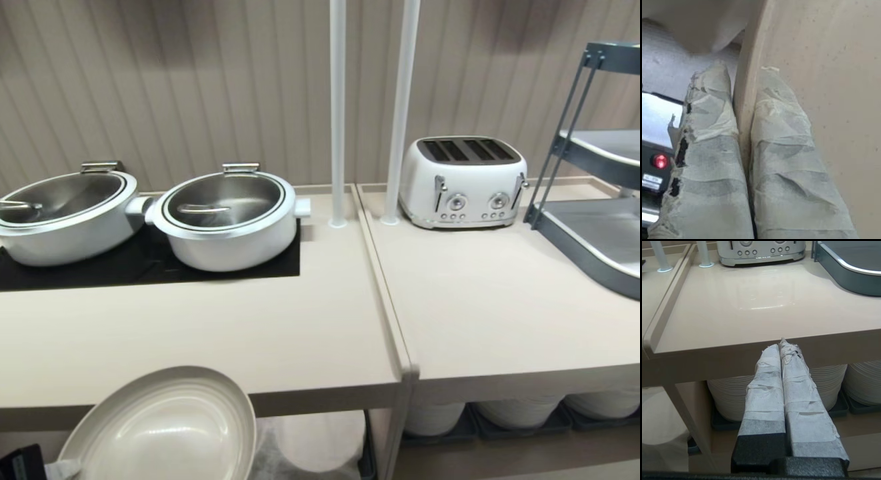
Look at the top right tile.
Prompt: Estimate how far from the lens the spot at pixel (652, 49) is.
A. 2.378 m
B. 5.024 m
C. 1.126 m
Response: C

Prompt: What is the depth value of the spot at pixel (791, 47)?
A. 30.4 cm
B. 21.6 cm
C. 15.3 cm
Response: C

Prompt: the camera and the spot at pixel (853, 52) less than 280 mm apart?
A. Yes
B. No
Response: A

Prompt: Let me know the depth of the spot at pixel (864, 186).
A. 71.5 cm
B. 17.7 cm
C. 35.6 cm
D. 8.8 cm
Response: B

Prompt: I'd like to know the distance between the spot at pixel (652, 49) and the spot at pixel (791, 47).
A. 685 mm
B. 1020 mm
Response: B

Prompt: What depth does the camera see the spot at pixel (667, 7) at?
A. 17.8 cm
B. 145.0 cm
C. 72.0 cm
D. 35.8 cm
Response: C

